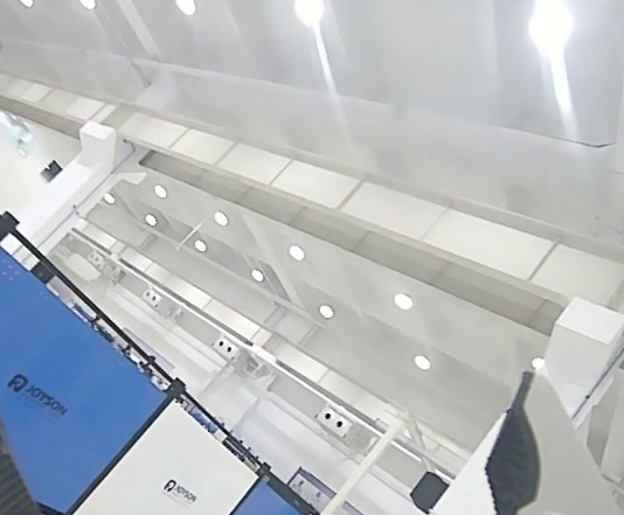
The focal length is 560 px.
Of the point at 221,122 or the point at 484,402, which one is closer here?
the point at 484,402

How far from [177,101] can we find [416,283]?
696.9 centimetres

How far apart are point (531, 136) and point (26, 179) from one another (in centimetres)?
1161.2

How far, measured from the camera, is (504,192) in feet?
31.971

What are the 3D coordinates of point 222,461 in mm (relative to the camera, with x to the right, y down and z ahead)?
(-625, 1466, 3827)

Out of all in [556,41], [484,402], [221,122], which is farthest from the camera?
[221,122]

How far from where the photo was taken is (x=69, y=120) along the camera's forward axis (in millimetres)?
13862

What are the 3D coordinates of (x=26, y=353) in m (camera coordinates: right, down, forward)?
(-1.354, 0.442, 2.489)

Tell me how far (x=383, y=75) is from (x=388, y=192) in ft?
6.262

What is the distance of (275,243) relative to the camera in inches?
473.94

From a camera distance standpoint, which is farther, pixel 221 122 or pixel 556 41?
pixel 221 122

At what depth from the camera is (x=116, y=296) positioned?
12705mm

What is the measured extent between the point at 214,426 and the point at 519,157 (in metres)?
7.201

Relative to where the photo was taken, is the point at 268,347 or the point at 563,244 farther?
the point at 268,347

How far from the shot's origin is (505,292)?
9.495 m

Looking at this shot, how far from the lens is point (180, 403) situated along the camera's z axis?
131.81 inches

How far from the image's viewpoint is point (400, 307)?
35.255 ft

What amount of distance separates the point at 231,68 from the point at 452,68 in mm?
4603

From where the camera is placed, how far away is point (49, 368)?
260.2 cm

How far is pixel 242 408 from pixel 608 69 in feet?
26.758

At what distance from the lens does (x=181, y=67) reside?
40.729 feet

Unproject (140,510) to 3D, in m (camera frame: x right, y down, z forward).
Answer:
(-1.105, 1.653, 3.363)

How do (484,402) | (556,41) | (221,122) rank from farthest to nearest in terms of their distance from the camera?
(221,122) → (484,402) → (556,41)
